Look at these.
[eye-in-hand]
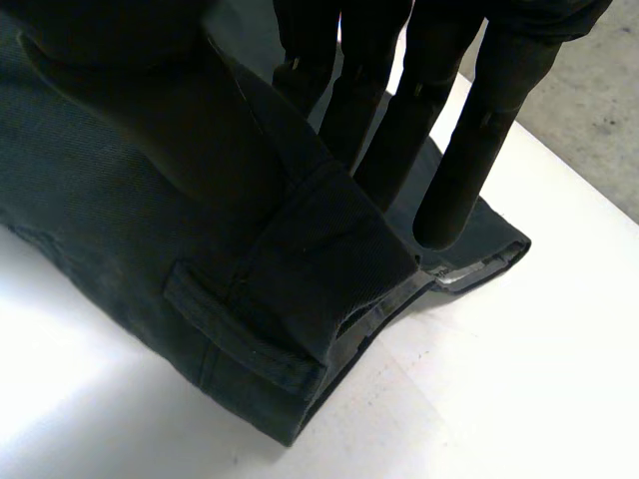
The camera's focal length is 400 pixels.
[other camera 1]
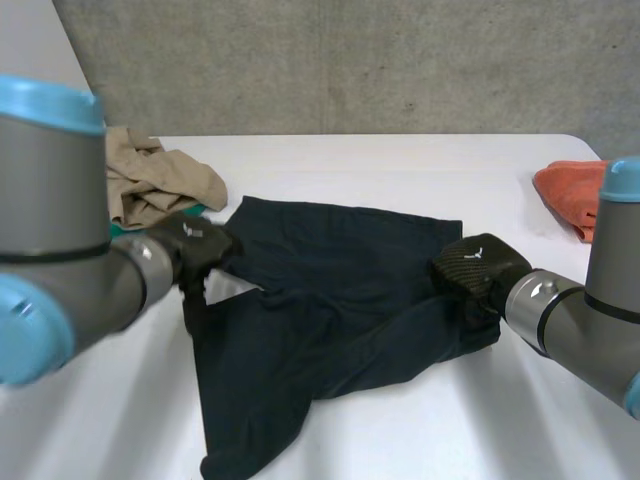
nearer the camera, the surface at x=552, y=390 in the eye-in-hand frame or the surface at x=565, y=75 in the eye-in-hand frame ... surface at x=552, y=390 in the eye-in-hand frame
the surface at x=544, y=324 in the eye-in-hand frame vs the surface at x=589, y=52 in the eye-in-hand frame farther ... surface at x=589, y=52 in the eye-in-hand frame
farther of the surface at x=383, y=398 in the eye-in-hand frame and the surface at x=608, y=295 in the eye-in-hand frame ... surface at x=608, y=295 in the eye-in-hand frame
